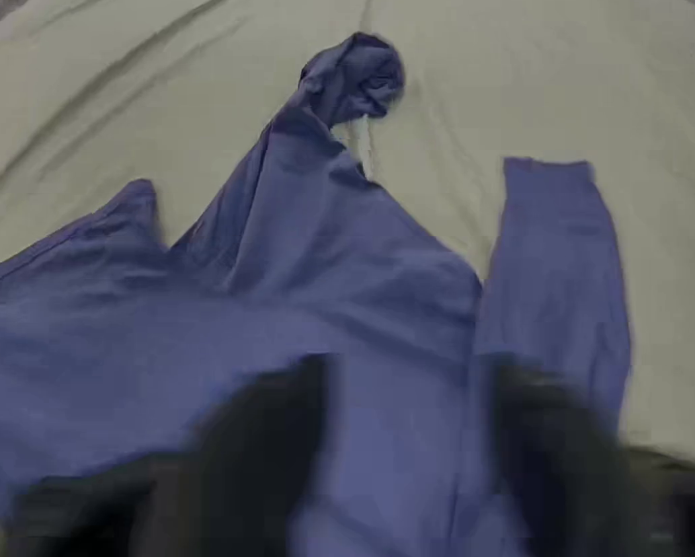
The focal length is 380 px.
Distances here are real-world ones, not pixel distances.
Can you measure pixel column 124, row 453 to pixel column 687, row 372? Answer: Approximately 37.1 cm.
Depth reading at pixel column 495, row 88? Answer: Approximately 33.8 cm.
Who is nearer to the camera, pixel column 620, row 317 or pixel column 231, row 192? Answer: Pixel column 620, row 317.
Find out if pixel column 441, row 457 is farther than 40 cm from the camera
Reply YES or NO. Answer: NO.
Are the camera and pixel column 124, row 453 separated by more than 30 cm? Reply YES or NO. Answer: NO.
